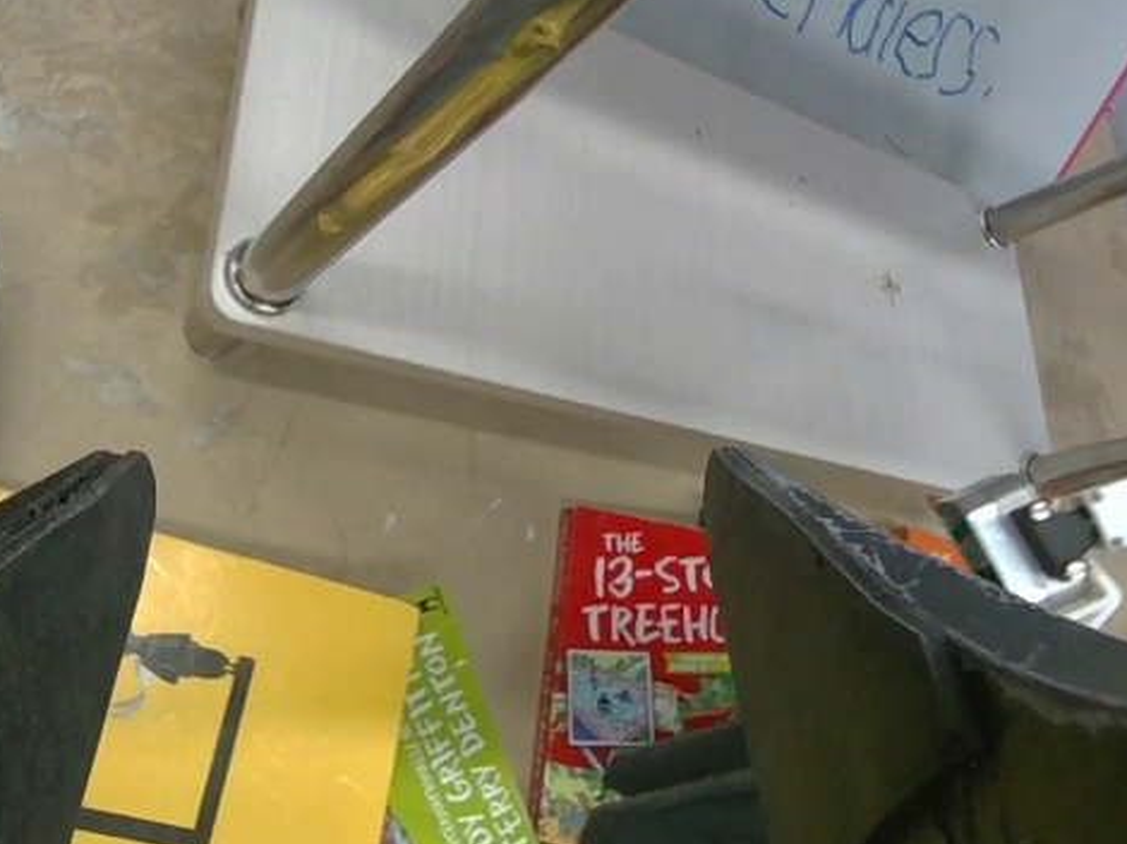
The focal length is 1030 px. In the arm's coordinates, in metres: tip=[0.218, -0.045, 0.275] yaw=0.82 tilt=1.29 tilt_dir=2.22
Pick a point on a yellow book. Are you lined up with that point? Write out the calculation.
Yellow book: at (240, 778)
Going straight down, the gripper lands at: (66, 633)
Offset right in the image ≈ 0.053 m
Offset up in the image ≈ -0.046 m
Image right, in the arm's axes = (cos(yaw), sin(yaw)) = (cos(0.82), sin(0.82)) = (0.682, 0.731)
Image up, in the arm's axes = (-sin(yaw), cos(yaw)) = (-0.731, 0.682)
Move = offset right * image right + offset up * image up = 0.053 * (0.682, 0.731) + (-0.046) * (-0.731, 0.682) = (0.070, 0.007) m
Target = tip + move = (0.218, -0.045) + (0.070, 0.007) = (0.288, -0.038) m
Length of the move = sqrt(0.070^2 + 0.007^2) = 0.070 m
Lined up (within 0.02 m)? 0.070 >= 0.02, so no
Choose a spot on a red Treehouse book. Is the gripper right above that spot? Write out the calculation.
Red Treehouse book: at (636, 684)
Going straight down, the gripper lands at: (66, 633)
Offset right in the image ≈ 0.235 m
Offset up in the image ≈ -0.011 m
Image right, in the arm's axes = (cos(yaw), sin(yaw)) = (cos(0.82), sin(0.82)) = (0.682, 0.731)
Image up, in the arm's axes = (-sin(yaw), cos(yaw)) = (-0.731, 0.682)
Move = offset right * image right + offset up * image up = 0.235 * (0.682, 0.731) + (-0.011) * (-0.731, 0.682) = (0.168, 0.164) m
Target = tip + move = (0.218, -0.045) + (0.168, 0.164) = (0.386, 0.119) m
Length of the move = sqrt(0.168^2 + 0.164^2) = 0.235 m
Lined up (within 0.02 m)? 0.235 >= 0.02, so no
